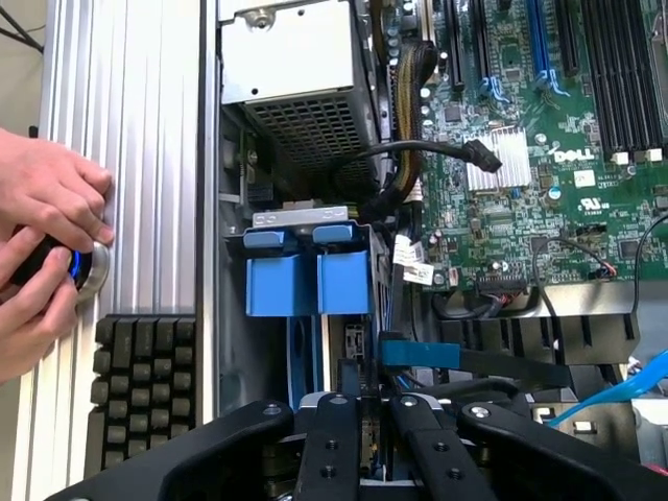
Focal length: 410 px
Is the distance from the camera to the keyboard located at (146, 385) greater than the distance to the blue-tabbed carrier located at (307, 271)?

Yes.

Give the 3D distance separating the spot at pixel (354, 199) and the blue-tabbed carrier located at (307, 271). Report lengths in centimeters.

12.4 centimeters.

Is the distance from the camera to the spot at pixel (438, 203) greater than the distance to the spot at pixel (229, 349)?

Yes.

